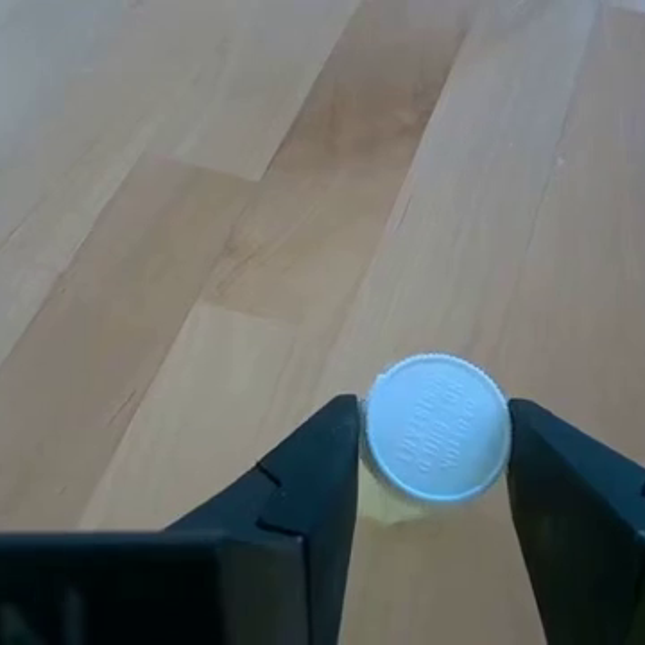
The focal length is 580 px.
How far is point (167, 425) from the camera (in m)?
0.168
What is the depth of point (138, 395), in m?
0.172
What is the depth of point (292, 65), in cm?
22.7
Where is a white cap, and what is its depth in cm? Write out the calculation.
Position in the image: (438, 421)
Edges: (438, 355), (438, 504)
Size in the image = 504 - 355 = 149 px
Actual size ≈ 2.6 cm
Depth = focal length · actual size / size in the image = 580 · 2.6 / 149 = 10.1 cm
